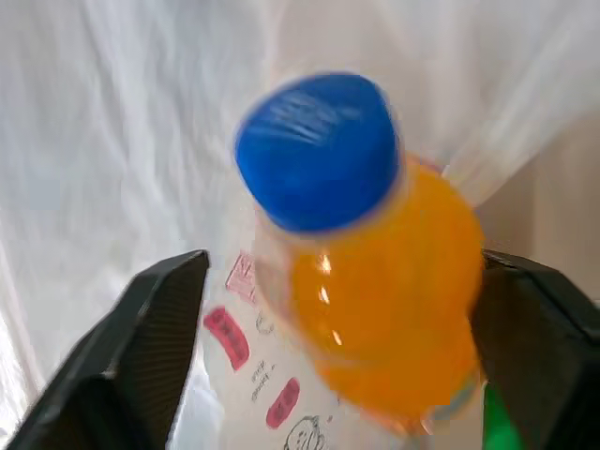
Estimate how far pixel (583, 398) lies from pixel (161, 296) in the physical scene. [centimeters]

7.6 cm

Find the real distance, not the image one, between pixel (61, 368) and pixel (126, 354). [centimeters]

1.2 cm

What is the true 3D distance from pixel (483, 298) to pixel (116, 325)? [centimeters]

7.5 cm

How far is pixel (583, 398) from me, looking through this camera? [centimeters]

6.1 cm

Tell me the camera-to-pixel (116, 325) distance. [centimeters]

6.5 cm

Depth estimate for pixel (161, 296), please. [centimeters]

7.2 cm

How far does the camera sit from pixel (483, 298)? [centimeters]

8.1 cm

